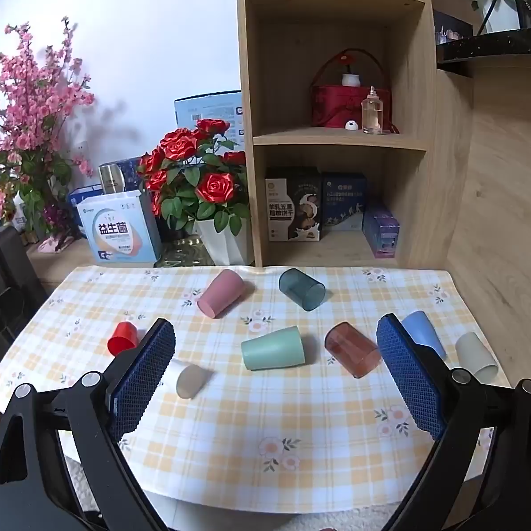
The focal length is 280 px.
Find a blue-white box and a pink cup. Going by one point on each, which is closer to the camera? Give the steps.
Blue-white box: at (118, 223), depth ≈ 79.0 cm
Pink cup: at (227, 287), depth ≈ 60.7 cm
Depths: 60.7 < 79.0
Closer: pink cup
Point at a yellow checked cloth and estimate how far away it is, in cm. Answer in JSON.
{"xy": [311, 438], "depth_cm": 34.9}
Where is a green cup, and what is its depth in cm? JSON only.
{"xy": [278, 349], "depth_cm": 44.9}
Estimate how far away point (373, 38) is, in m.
0.661
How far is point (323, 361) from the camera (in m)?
0.482
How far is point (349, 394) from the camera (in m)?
0.415
